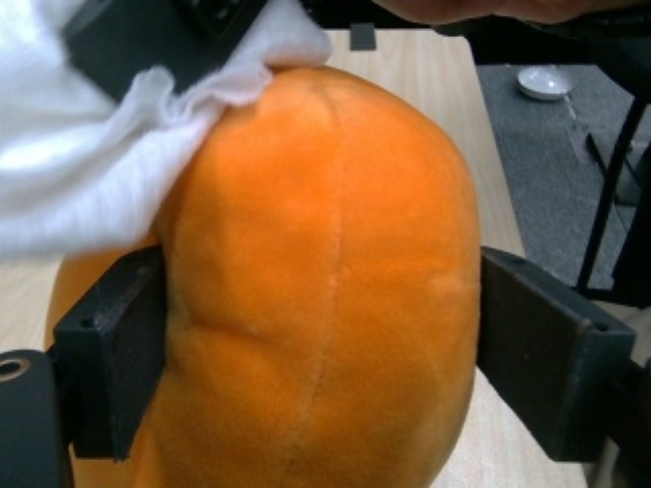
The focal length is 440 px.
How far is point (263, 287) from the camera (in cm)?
7.1
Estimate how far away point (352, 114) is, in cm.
7.4
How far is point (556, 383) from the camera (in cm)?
6.7
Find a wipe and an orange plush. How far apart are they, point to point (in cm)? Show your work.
Wipe: at (86, 165), depth ≈ 7.1 cm
Orange plush: at (316, 228), depth ≈ 7.0 cm
Offset in the image plane ≈ 3.8 cm
Depth offset = 7.1 − 7.0 = 0.1 cm
Distance = √(offset in the image plane² + depth offset²) = √(3.8² + 0.1²) = 3.8 cm
